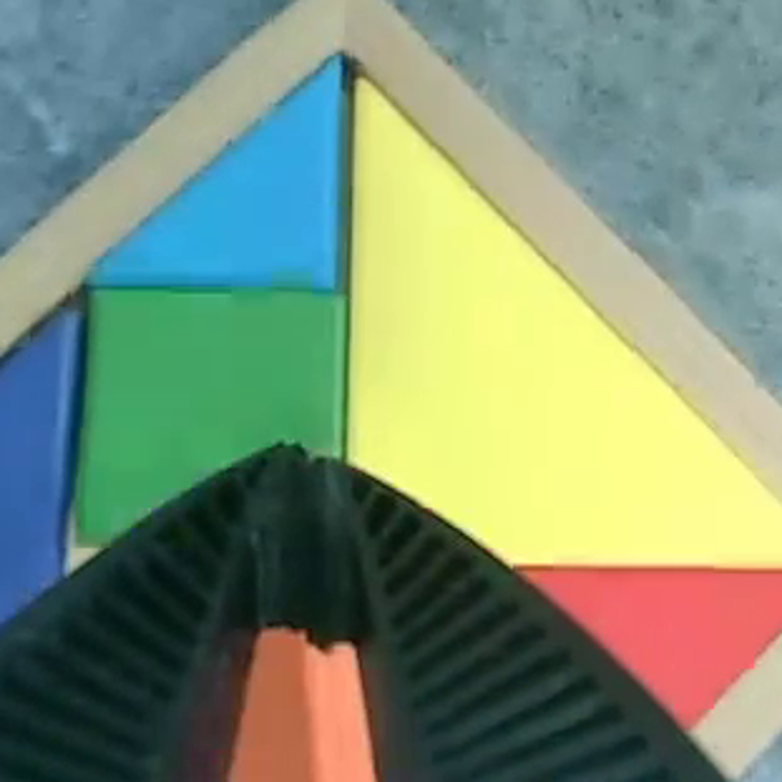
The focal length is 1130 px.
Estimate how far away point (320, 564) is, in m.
0.116
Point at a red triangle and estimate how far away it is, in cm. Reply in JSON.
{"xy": [690, 629], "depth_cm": 15.5}
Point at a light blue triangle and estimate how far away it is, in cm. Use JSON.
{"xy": [255, 222], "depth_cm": 15.8}
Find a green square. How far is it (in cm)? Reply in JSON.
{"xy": [197, 378], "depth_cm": 15.4}
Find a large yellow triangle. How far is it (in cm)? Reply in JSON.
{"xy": [499, 403], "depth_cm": 15.8}
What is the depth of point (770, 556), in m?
0.158
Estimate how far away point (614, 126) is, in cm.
17.3
